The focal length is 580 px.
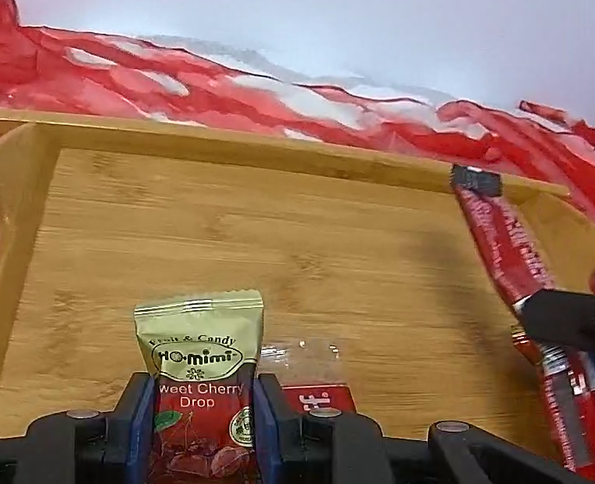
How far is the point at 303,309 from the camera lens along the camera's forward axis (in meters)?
0.259

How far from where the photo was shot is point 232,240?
0.281 m

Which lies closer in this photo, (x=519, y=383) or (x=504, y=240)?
(x=504, y=240)

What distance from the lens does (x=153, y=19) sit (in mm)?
525

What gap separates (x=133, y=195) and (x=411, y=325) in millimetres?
151

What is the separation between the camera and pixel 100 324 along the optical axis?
224 millimetres

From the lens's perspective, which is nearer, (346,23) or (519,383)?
(519,383)

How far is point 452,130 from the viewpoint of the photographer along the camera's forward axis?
47.8 cm

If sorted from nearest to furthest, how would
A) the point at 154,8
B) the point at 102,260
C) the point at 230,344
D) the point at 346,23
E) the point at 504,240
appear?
1. the point at 230,344
2. the point at 504,240
3. the point at 102,260
4. the point at 154,8
5. the point at 346,23

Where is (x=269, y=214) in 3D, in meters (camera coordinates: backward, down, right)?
(-0.303, -0.014, -0.015)

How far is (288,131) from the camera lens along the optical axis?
401 mm

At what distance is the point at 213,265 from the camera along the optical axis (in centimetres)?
26.5

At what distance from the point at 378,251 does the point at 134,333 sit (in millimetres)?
137

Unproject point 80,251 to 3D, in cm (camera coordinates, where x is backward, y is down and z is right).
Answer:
(-25.0, 0.4, -9.8)

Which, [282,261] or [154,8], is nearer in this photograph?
[282,261]

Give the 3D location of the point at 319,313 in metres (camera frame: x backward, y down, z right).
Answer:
(-0.260, 0.032, 0.010)

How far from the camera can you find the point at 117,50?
1.483 ft

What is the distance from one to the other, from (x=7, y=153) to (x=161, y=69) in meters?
0.198

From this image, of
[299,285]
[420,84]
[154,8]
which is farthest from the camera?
[420,84]

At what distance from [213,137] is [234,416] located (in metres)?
0.218

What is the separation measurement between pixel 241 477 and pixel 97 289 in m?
0.144

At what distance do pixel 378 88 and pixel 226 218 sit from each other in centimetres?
29.4

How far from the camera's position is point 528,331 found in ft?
0.635
